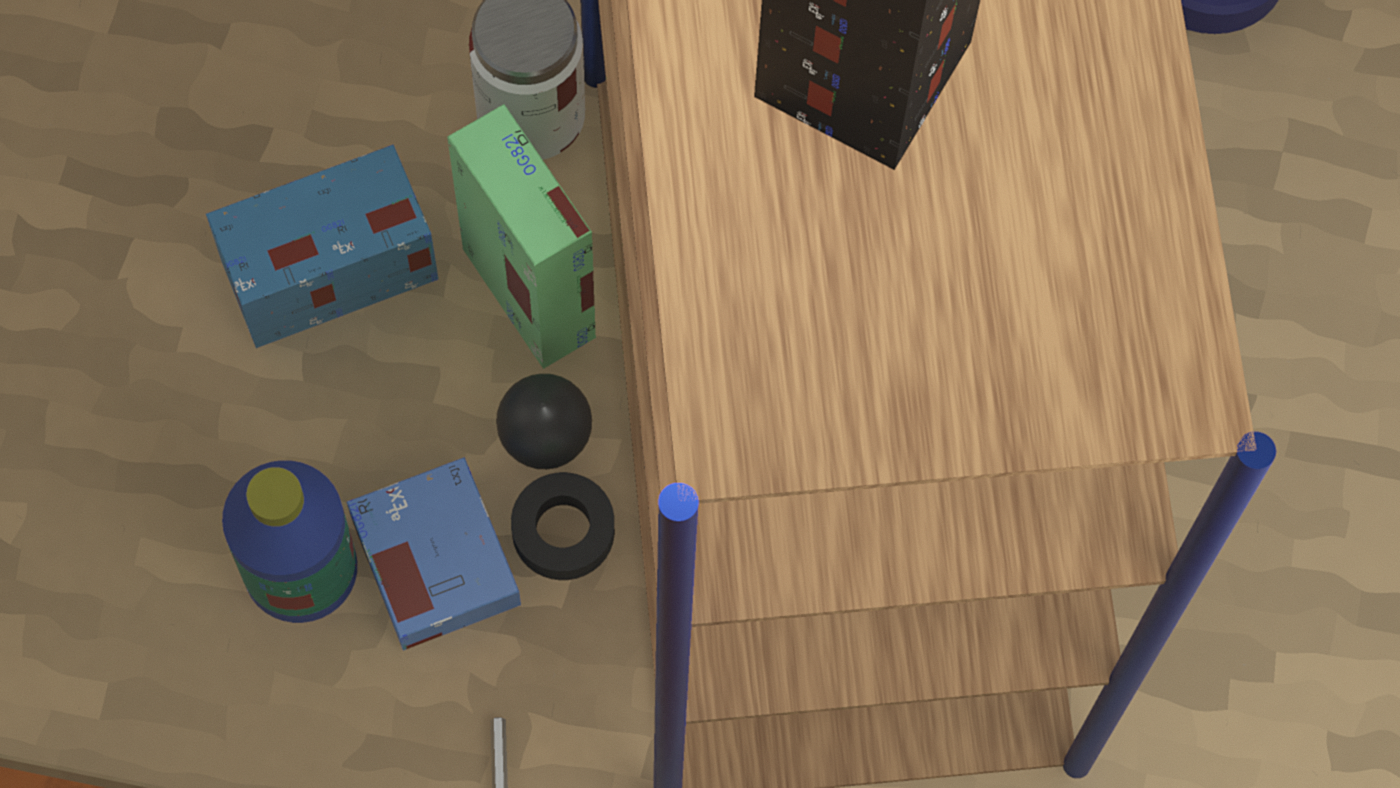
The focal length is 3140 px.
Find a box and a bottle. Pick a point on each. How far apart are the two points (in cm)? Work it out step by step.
Box: at (524, 236), depth ≈ 174.1 cm
Bottle: at (290, 541), depth ≈ 173.1 cm
Difference in the image plane ≈ 21.2 cm
Depth difference = 174.1 - 173.1 = 1.0 cm
Total distance = sqrt(difference in the image plane^2 + depth difference^2) = sqrt(21.2^2 + 1.0^2) = 21.2 cm
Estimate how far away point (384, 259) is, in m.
1.848
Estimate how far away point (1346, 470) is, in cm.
187.9
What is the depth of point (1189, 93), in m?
1.340
